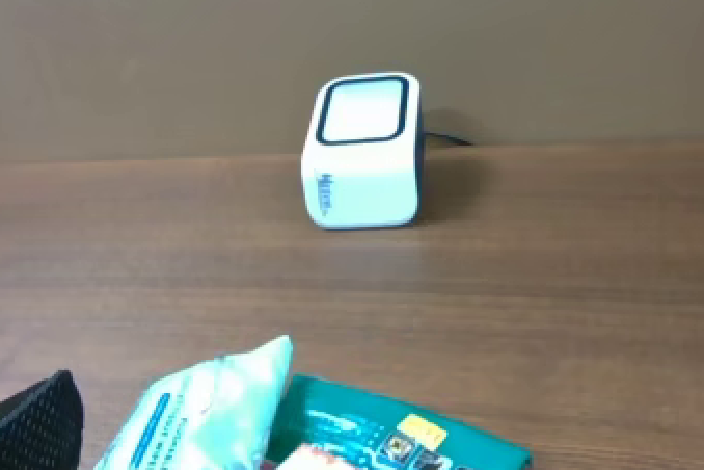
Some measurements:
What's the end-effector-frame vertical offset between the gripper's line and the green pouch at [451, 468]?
Around 16.9 centimeters down, I think.
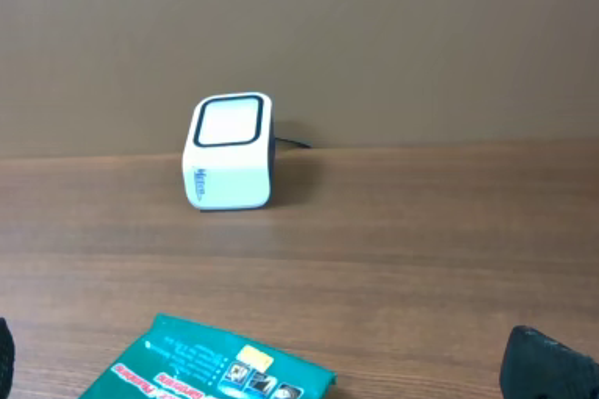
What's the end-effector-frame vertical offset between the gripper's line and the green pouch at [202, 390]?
Around 17.6 centimeters down, I think.
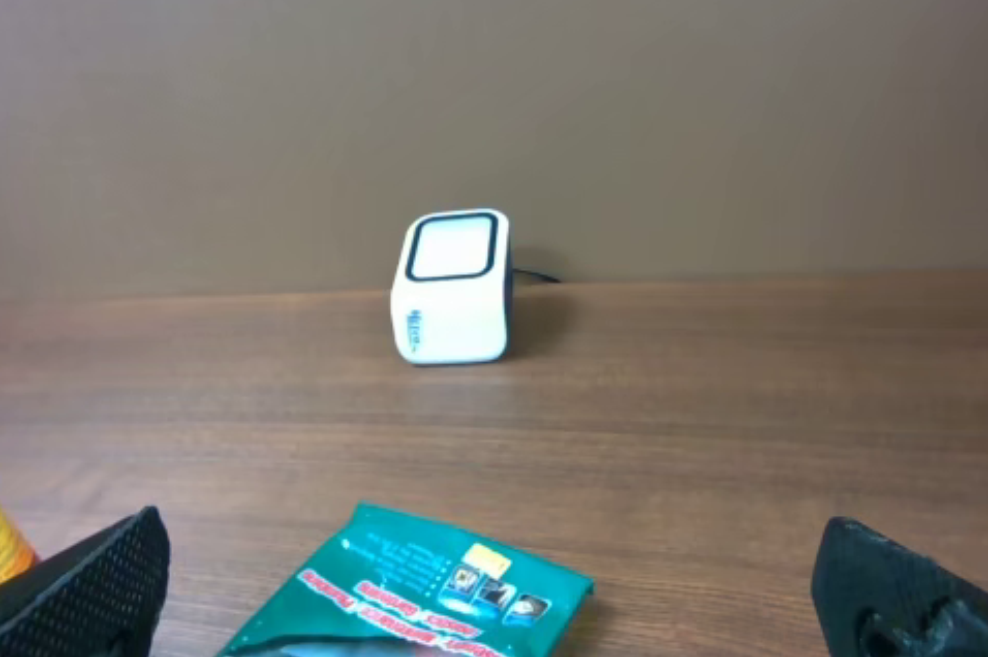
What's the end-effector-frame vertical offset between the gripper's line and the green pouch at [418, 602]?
Around 17.6 centimeters down, I think.
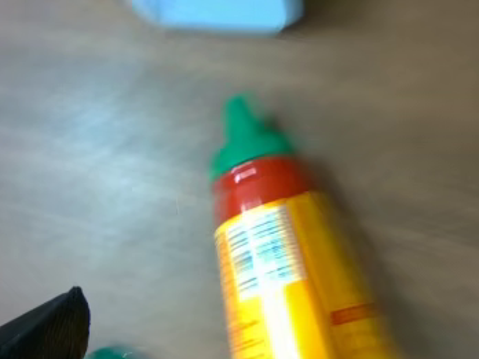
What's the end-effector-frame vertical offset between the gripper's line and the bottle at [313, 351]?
Around 6.6 centimeters down, I think.
